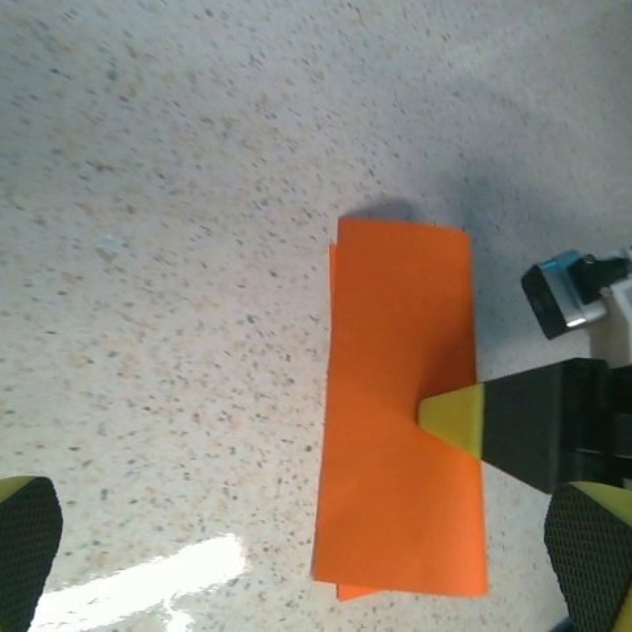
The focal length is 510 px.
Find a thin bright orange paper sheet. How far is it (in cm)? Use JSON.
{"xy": [398, 527], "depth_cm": 26.4}
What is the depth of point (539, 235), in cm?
43.8
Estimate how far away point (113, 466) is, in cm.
20.0
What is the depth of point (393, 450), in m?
0.272
